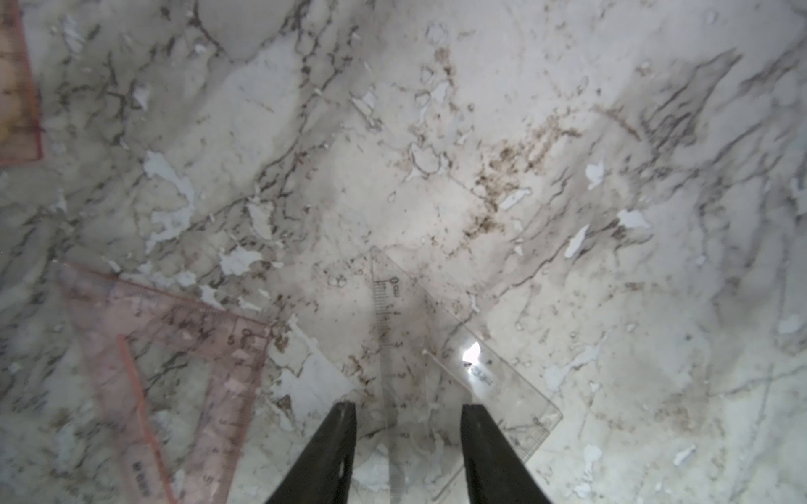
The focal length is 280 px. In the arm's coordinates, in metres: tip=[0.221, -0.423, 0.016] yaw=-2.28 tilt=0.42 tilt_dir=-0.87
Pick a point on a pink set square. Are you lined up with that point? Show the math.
Pink set square: pixel (174, 349)
Spot straight below the gripper: (405, 407)
Error right in the image ~ -0.079 m
Error up in the image ~ 0.021 m
Image right, in the arm's axes = (cos(yaw), sin(yaw)) = (cos(-2.28), sin(-2.28)) = (-0.651, -0.759)
Image up, in the arm's axes = (-sin(yaw), cos(yaw)) = (0.759, -0.651)
Move = error right * image right + error up * image up = -0.079 * (-0.651, -0.759) + 0.021 * (0.759, -0.651) = (0.067, 0.046) m
Target = tip + move = (0.221, -0.423) + (0.067, 0.046) = (0.288, -0.377) m
Distance to move = sqrt(0.067**2 + 0.046**2) = 0.081 m
Lined up (within 0.02 m)? 0.081 >= 0.02, so no
